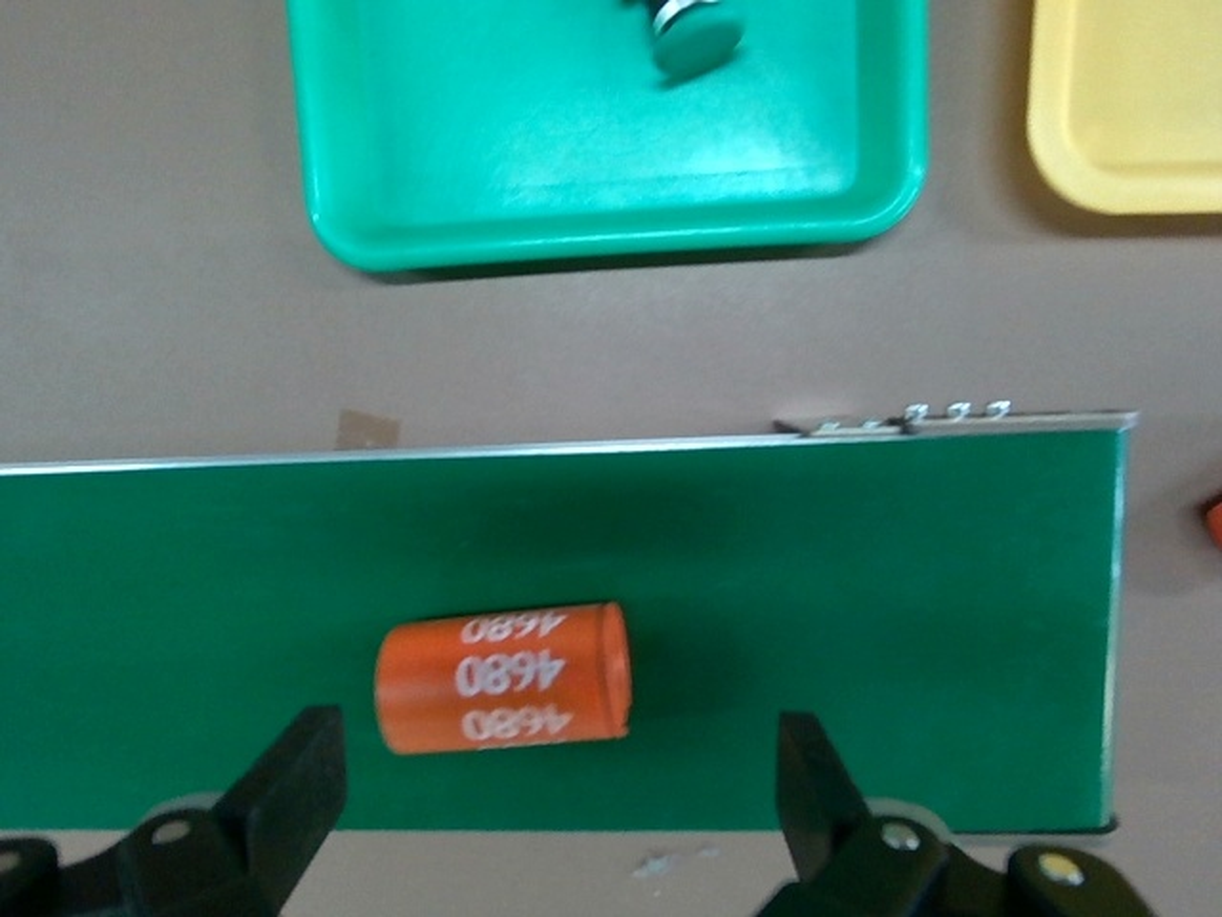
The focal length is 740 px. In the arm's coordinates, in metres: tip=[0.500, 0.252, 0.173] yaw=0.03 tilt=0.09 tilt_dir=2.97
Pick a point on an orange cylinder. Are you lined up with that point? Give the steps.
Orange cylinder: at (537, 677)
Where the gripper would land: (598, 631)
Error right in the image ≈ -0.018 m
Error up in the image ≈ -0.012 m
Image right, in the arm's axes = (cos(yaw), sin(yaw)) = (cos(0.03), sin(0.03)) = (1.000, 0.030)
Image up, in the arm's axes = (-sin(yaw), cos(yaw)) = (-0.030, 1.000)
Move = error right × image right + error up × image up = -0.018 × (1.000, 0.030) + (-0.012) × (-0.030, 1.000) = (-0.018, -0.013) m
Goal = tip + move = (0.500, 0.252) + (-0.018, -0.013) = (0.482, 0.239) m
Length of the move = √((-0.018)² + (-0.013)²) = 0.022 m
Lined up (within 0.02 m)? 0.022 ≥ 0.02, so no
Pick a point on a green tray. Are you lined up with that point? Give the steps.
Green tray: at (485, 132)
Where the gripper would land: (598, 631)
Error right in the image ≈ -0.056 m
Error up in the image ≈ 0.187 m
Image right, in the arm's axes = (cos(yaw), sin(yaw)) = (cos(0.03), sin(0.03)) = (1.000, 0.030)
Image up, in the arm's axes = (-sin(yaw), cos(yaw)) = (-0.030, 1.000)
Move = error right × image right + error up × image up = -0.056 × (1.000, 0.030) + 0.187 × (-0.030, 1.000) = (-0.062, 0.185) m
Goal = tip + move = (0.500, 0.252) + (-0.062, 0.185) = (0.438, 0.437) m
Length of the move = √((-0.062)² + 0.185²) = 0.195 m
Lined up (within 0.02 m)? 0.195 ≥ 0.02, so no
